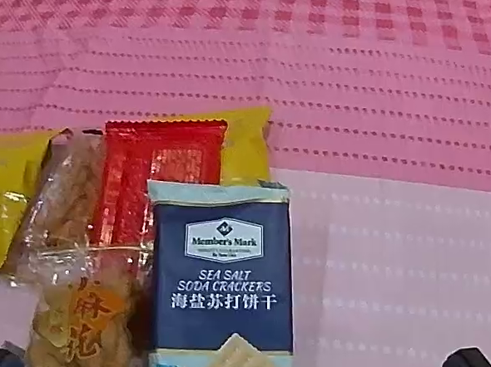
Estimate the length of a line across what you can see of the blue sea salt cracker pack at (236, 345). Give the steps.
Real span ≈ 5.0 cm
Opposite edges: (156, 345), (292, 345)
Apparent span = 292 − 156 = 136 px
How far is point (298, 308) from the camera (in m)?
0.220
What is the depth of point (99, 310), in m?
0.176
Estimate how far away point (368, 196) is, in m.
0.255
